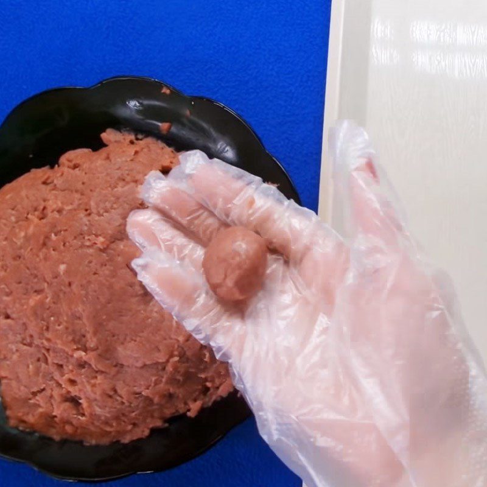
need distance the small meat ball located at 235,263 to the spot at pixel 1,145
In millimetres, please. Digits only.

144

Quick sanity check: the small meat ball more than 200 mm out from the camera? Write 1 for yes and 0 for no.

1

Please compare the spot at pixel 342,38 and the spot at pixel 22,274 and say which is nearer to the camera.

spot at pixel 22,274

